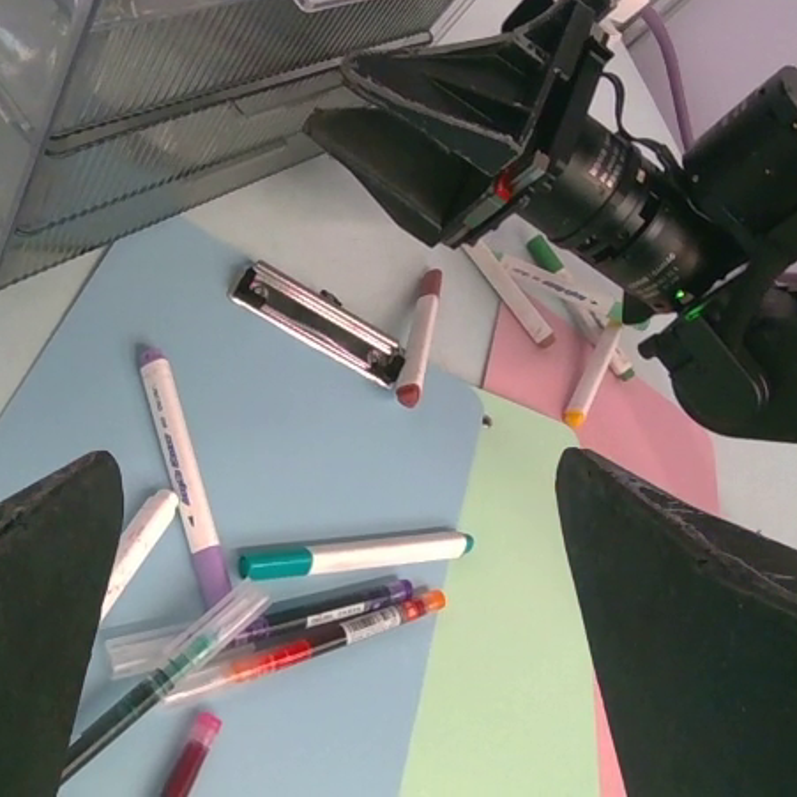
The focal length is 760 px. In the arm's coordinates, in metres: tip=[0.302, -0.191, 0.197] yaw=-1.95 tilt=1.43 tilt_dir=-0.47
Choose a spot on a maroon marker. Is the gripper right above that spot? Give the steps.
Maroon marker: at (205, 725)
Spot straight below the gripper: (81, 630)
Gap right in the image ≈ 0.051 m
Gap up in the image ≈ -0.031 m
Image right, in the arm's axes = (cos(yaw), sin(yaw)) = (cos(-1.95), sin(-1.95)) = (-0.370, -0.929)
Image up, in the arm's axes = (-sin(yaw), cos(yaw)) = (0.929, -0.370)
Move = gap right × image right + gap up × image up = 0.051 × (-0.370, -0.929) + (-0.031) × (0.929, -0.370) = (-0.048, -0.036) m
New position = tip + move = (0.302, -0.191) + (-0.048, -0.036) = (0.254, -0.227) m
Distance to move = √((-0.048)² + (-0.036)²) = 0.060 m
Lined up (within 0.02 m)? 0.060 ≥ 0.02, so no
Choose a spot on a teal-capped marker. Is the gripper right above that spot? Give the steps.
Teal-capped marker: at (320, 557)
Spot straight below the gripper: (81, 630)
Gap right in the image ≈ 0.094 m
Gap up in the image ≈ 0.039 m
Image right, in the arm's axes = (cos(yaw), sin(yaw)) = (cos(-1.95), sin(-1.95)) = (-0.370, -0.929)
Image up, in the arm's axes = (-sin(yaw), cos(yaw)) = (0.929, -0.370)
Move = gap right × image right + gap up × image up = 0.094 × (-0.370, -0.929) + 0.039 × (0.929, -0.370) = (0.001, -0.102) m
New position = tip + move = (0.302, -0.191) + (0.001, -0.102) = (0.303, -0.293) m
Distance to move = √(0.001² + (-0.102)²) = 0.102 m
Lined up (within 0.02 m)? 0.102 ≥ 0.02, so no
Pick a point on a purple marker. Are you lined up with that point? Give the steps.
Purple marker: at (175, 444)
Spot straight below the gripper: (81, 630)
Gap right in the image ≈ 0.025 m
Gap up in the image ≈ 0.079 m
Image right, in the arm's axes = (cos(yaw), sin(yaw)) = (cos(-1.95), sin(-1.95)) = (-0.370, -0.929)
Image up, in the arm's axes = (-sin(yaw), cos(yaw)) = (0.929, -0.370)
Move = gap right × image right + gap up × image up = 0.025 × (-0.370, -0.929) + 0.079 × (0.929, -0.370) = (0.064, -0.052) m
New position = tip + move = (0.302, -0.191) + (0.064, -0.052) = (0.366, -0.243) m
Distance to move = √(0.064² + (-0.052)²) = 0.082 m
Lined up (within 0.02 m)? 0.082 ≥ 0.02, so no
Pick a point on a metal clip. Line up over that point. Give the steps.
Metal clip: at (304, 311)
Spot straight below the gripper: (81, 630)
Gap right in the image ≈ 0.084 m
Gap up in the image ≈ 0.166 m
Image right, in the arm's axes = (cos(yaw), sin(yaw)) = (cos(-1.95), sin(-1.95)) = (-0.370, -0.929)
Image up, in the arm's axes = (-sin(yaw), cos(yaw)) = (0.929, -0.370)
Move = gap right × image right + gap up × image up = 0.084 × (-0.370, -0.929) + 0.166 × (0.929, -0.370) = (0.123, -0.139) m
New position = tip + move = (0.302, -0.191) + (0.123, -0.139) = (0.425, -0.330) m
Distance to move = √(0.123² + (-0.139)²) = 0.186 m
Already lined up (within 0.02 m)? 0.186 ≥ 0.02, so no
